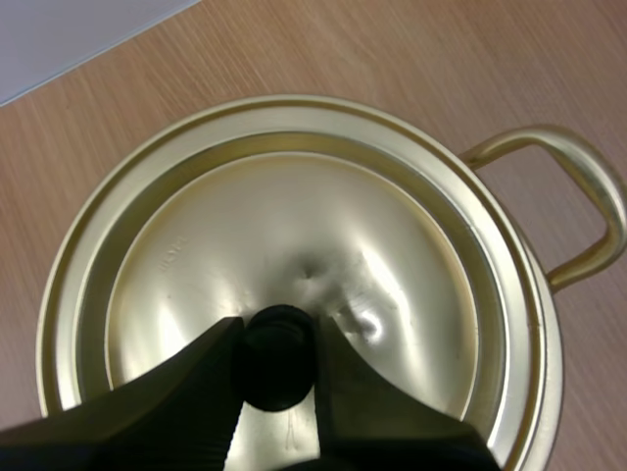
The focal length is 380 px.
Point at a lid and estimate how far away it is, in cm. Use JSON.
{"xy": [316, 205], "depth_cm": 14.1}
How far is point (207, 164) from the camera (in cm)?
14.4
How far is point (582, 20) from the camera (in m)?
0.203
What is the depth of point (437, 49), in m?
0.208
